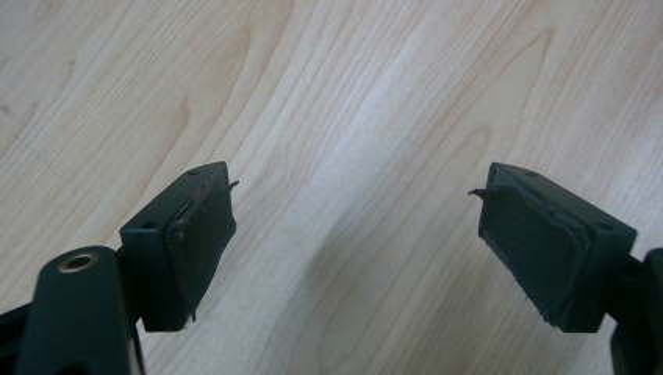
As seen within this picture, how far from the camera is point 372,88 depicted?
0.489ft

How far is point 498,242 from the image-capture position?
3.72 inches

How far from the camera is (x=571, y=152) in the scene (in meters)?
0.122

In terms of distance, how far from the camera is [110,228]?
0.158 m

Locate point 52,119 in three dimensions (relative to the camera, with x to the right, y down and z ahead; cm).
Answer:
(-16.0, -3.9, 19.2)

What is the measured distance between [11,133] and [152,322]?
7.88 inches

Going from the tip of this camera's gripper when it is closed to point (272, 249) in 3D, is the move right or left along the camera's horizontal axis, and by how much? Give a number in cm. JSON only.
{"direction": "left", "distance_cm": 3.3}

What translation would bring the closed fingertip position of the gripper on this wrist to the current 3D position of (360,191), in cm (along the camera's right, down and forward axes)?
(0.2, -0.1, 2.3)

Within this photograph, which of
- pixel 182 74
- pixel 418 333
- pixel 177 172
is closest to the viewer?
pixel 418 333

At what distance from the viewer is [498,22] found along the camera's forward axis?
145 millimetres

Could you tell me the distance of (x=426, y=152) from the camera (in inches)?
5.27

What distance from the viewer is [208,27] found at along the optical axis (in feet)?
0.617

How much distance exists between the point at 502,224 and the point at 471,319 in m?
0.039

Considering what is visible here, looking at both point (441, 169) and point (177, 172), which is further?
point (177, 172)

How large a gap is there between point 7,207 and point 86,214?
0.054 metres

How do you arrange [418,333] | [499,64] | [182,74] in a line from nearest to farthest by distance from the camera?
[418,333] < [499,64] < [182,74]

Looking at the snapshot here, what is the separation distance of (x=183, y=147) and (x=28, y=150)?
0.101 m

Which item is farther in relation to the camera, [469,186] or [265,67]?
[265,67]

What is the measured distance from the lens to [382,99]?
0.480 ft

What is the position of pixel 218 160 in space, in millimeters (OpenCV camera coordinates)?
(-53, -13, 157)

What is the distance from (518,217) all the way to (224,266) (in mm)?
108

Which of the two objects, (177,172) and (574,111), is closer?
(574,111)

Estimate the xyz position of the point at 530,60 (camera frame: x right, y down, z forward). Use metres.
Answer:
(0.081, -0.052, 0.137)

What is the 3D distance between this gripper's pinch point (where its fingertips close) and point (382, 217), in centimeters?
2.2

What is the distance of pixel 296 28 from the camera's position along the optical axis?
171 millimetres

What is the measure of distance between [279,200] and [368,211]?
0.124 feet

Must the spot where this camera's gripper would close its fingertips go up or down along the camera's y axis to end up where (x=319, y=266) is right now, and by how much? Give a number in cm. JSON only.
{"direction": "down", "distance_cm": 2.8}
